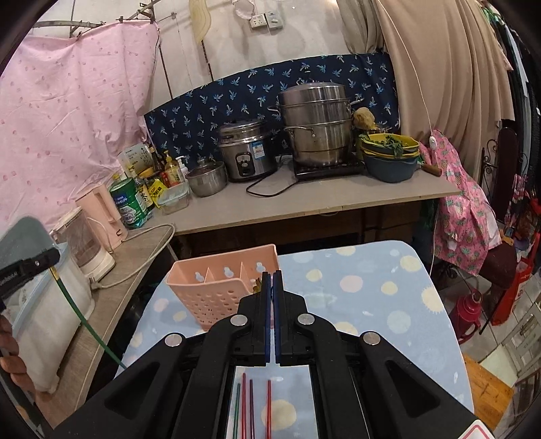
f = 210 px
Question: Estimate the true distance between the spot at pixel (373, 73) and the spot at pixel (148, 330). Give it in inches. Just the number.
Answer: 53.1

Question: Estimate the true distance between the spot at pixel (124, 294) and the spot at pixel (190, 113). Give it in inches. Just the number.
Answer: 39.1

Question: Estimate the true distance between the spot at pixel (250, 76) and the spot at pixel (103, 210). Give it in inches. Just the number.
Answer: 35.8

